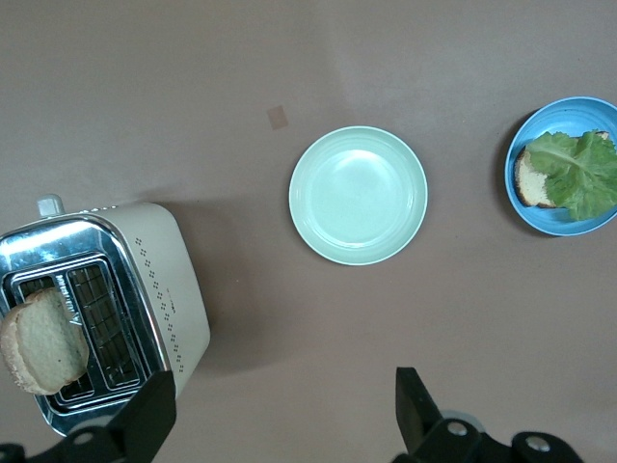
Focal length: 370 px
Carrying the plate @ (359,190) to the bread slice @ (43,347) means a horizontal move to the left in the frame.
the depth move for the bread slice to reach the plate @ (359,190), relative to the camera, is farther
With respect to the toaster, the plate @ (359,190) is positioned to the right in the frame.
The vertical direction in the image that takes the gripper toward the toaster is up.
